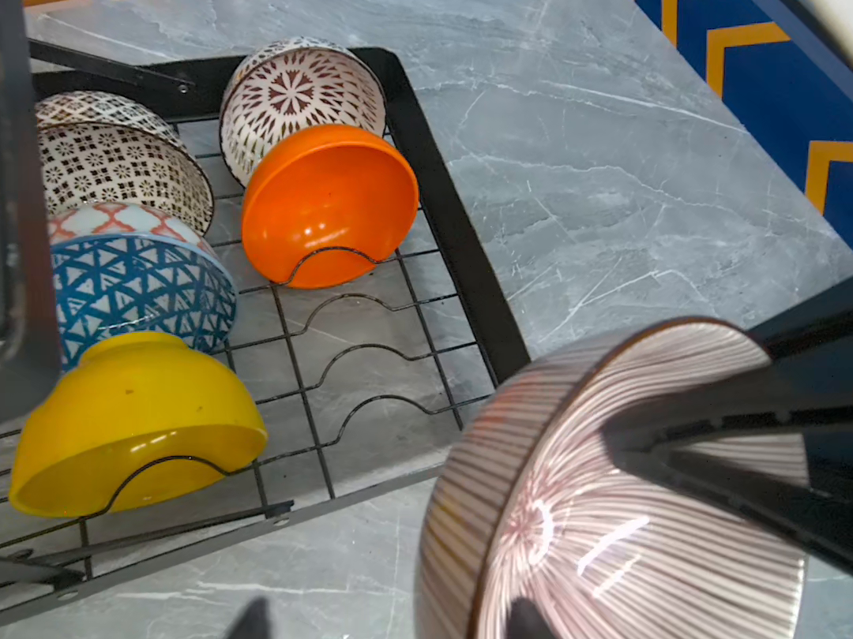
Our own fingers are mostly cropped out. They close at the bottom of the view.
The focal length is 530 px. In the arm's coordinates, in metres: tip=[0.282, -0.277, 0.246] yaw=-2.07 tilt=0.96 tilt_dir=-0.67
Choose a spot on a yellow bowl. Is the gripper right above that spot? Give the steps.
Yellow bowl: pixel (137, 419)
Going straight down, the gripper lands at: (301, 622)
Gap right in the image ≈ -0.078 m
Gap up in the image ≈ 0.067 m
Image right, in the arm's axes = (cos(yaw), sin(yaw)) = (cos(-2.07), sin(-2.07)) = (-0.479, -0.878)
Image up, in the arm's axes = (-sin(yaw), cos(yaw)) = (0.878, -0.479)
Move = gap right · image right + gap up · image up = -0.078 · (-0.479, -0.878) + 0.067 · (0.878, -0.479) = (0.096, 0.036) m
New position = tip + move = (0.282, -0.277) + (0.096, 0.036) = (0.378, -0.241) m
Distance to move = √(0.096² + 0.036²) = 0.103 m
Lined up (within 0.02 m)? 0.103 ≥ 0.02, so no
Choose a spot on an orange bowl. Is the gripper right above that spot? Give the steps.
Orange bowl: pixel (328, 203)
Going straight down, the gripper lands at: (301, 622)
Gap right in the image ≈ -0.005 m (measured parallel to the ground, though from here the point appears right of the landing spot)
Gap up in the image ≈ 0.228 m
Image right, in the arm's axes = (cos(yaw), sin(yaw)) = (cos(-2.07), sin(-2.07)) = (-0.479, -0.878)
Image up, in the arm's axes = (-sin(yaw), cos(yaw)) = (0.878, -0.479)
Move = gap right · image right + gap up · image up = -0.005 · (-0.479, -0.878) + 0.228 · (0.878, -0.479) = (0.203, -0.105) m
New position = tip + move = (0.282, -0.277) + (0.203, -0.105) = (0.485, -0.382) m
Distance to move = √(0.203² + (-0.105)²) = 0.229 m
Lined up (within 0.02 m)? 0.229 ≥ 0.02, so no
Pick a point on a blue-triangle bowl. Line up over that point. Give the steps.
Blue-triangle bowl: pixel (143, 290)
Going straight down, the gripper lands at: (301, 622)
Gap right in the image ≈ -0.091 m
Gap up in the image ≈ 0.131 m
Image right, in the arm's axes = (cos(yaw), sin(yaw)) = (cos(-2.07), sin(-2.07)) = (-0.479, -0.878)
Image up, in the arm's axes = (-sin(yaw), cos(yaw)) = (0.878, -0.479)
Move = gap right · image right + gap up · image up = -0.091 · (-0.479, -0.878) + 0.131 · (0.878, -0.479) = (0.159, 0.017) m
New position = tip + move = (0.282, -0.277) + (0.159, 0.017) = (0.441, -0.260) m
Distance to move = √(0.159² + 0.017²) = 0.160 m
Lined up before moving (within 0.02 m)? 0.160 ≥ 0.02, so no
